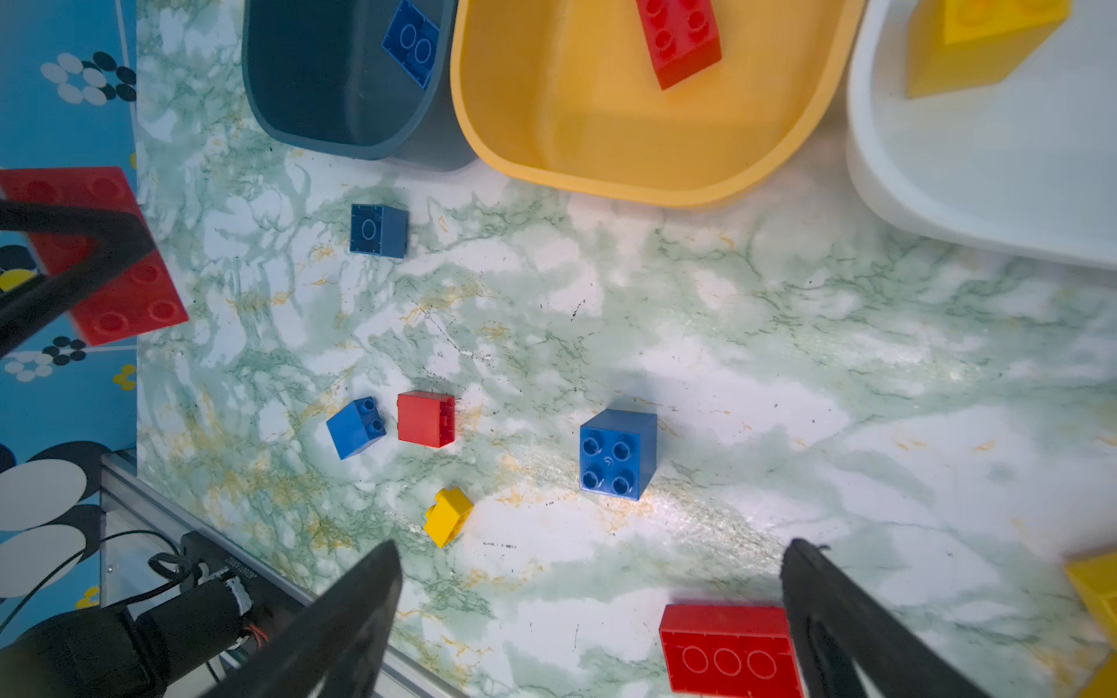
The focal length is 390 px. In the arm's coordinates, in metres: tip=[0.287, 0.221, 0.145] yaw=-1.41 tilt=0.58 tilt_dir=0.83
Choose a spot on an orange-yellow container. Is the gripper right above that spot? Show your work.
Orange-yellow container: pixel (568, 114)
Where the gripper would land: (674, 431)
Offset right in the image ≈ -0.060 m
Offset up in the image ≈ 0.171 m
Image right, in the arm's axes = (cos(yaw), sin(yaw)) = (cos(-1.41), sin(-1.41)) = (0.160, -0.987)
Image up, in the arm's axes = (-sin(yaw), cos(yaw)) = (0.987, 0.160)
Move = offset right × image right + offset up × image up = -0.060 × (0.160, -0.987) + 0.171 × (0.987, 0.160) = (0.159, 0.087) m
Target = tip + move = (0.287, 0.221) + (0.159, 0.087) = (0.446, 0.308) m
Length of the move = √(0.159² + 0.087²) = 0.181 m
Lined up (within 0.02 m)? 0.181 ≥ 0.02, so no
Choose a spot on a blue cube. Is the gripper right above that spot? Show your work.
Blue cube: pixel (618, 434)
Where the gripper would land: (674, 431)
Offset right in the image ≈ -0.021 m
Offset up in the image ≈ 0.004 m
Image right, in the arm's axes = (cos(yaw), sin(yaw)) = (cos(-1.41), sin(-1.41)) = (0.160, -0.987)
Image up, in the arm's axes = (-sin(yaw), cos(yaw)) = (0.987, 0.160)
Move = offset right × image right + offset up × image up = -0.021 × (0.160, -0.987) + 0.004 × (0.987, 0.160) = (0.001, 0.021) m
Target = tip + move = (0.287, 0.221) + (0.001, 0.021) = (0.288, 0.242) m
Length of the move = √(0.001² + 0.021²) = 0.021 m
Lined up (within 0.02 m)? 0.021 ≥ 0.02, so no
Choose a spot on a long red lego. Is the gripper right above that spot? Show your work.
Long red lego: pixel (680, 35)
Where the gripper would land: (674, 431)
Offset right in the image ≈ 0.006 m
Offset up in the image ≈ 0.183 m
Image right, in the arm's axes = (cos(yaw), sin(yaw)) = (cos(-1.41), sin(-1.41)) = (0.160, -0.987)
Image up, in the arm's axes = (-sin(yaw), cos(yaw)) = (0.987, 0.160)
Move = offset right × image right + offset up × image up = 0.006 × (0.160, -0.987) + 0.183 × (0.987, 0.160) = (0.182, 0.023) m
Target = tip + move = (0.287, 0.221) + (0.182, 0.023) = (0.469, 0.244) m
Length of the move = √(0.182² + 0.023²) = 0.183 m
Lined up (within 0.02 m)? 0.183 ≥ 0.02, so no
